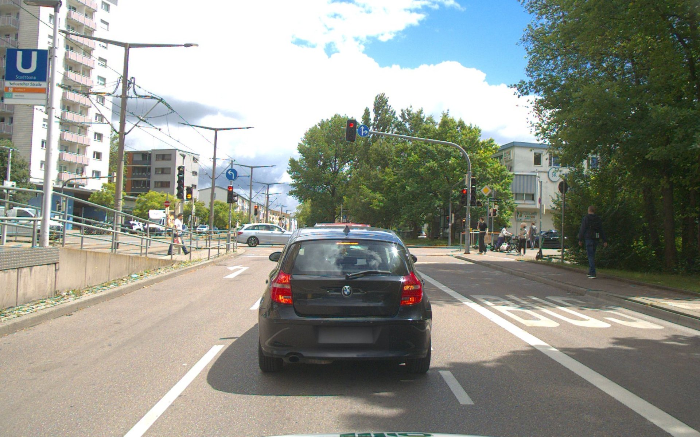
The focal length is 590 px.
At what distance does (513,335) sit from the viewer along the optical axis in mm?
8001

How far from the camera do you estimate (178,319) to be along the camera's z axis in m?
8.87

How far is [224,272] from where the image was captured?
680 inches

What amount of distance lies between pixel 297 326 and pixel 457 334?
342 cm

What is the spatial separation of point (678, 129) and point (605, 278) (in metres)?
4.56

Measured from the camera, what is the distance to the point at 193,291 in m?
12.3

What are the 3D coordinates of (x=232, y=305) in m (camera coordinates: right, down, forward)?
(-2.22, 1.55, 10.56)

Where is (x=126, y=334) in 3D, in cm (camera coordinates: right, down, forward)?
(-298, 149, 765)

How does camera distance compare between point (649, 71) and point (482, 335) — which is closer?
point (482, 335)

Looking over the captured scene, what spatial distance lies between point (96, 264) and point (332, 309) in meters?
8.05

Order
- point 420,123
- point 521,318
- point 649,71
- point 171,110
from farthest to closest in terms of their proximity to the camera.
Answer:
point 420,123
point 171,110
point 649,71
point 521,318

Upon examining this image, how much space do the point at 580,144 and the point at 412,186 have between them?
40.7 meters

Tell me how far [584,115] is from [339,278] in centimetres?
1086

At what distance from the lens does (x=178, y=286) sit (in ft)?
44.1

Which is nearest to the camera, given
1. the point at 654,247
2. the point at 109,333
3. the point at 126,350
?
the point at 126,350

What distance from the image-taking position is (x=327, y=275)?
5288mm

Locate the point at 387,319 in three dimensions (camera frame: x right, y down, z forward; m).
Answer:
(0.29, 0.90, 5.29)

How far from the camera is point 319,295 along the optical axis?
17.2 feet

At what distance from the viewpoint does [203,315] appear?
30.5 feet

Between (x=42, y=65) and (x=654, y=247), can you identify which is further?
(x=654, y=247)

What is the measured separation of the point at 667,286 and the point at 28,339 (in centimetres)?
1283

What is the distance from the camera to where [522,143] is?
6294 centimetres

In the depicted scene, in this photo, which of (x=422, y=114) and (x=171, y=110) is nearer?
(x=171, y=110)
